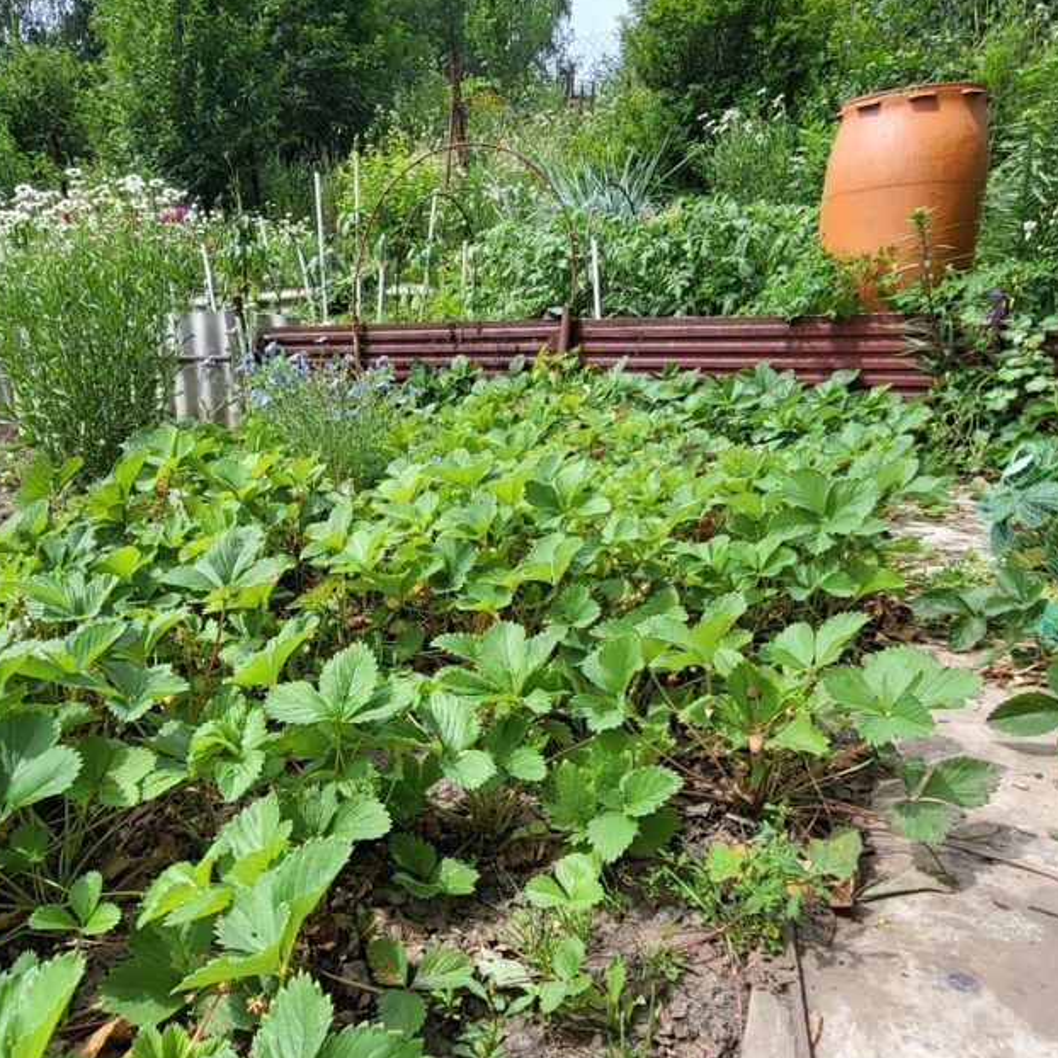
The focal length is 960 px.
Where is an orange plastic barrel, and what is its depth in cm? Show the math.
Location: (907, 179)
Endpoints: (876, 281), (946, 82)
Size in the image = sqrt((946 - 876)**2 + (281 - 82)**2) = 211 px
True size ~ 69.1 cm
Depth = focal length * true size / size in the image = 960 * 69.1 / 211 = 314.4 cm
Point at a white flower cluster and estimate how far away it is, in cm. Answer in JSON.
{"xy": [62, 215], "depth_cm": 381.8}
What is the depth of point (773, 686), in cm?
157.4
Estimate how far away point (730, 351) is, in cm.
324.4
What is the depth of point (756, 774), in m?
1.600
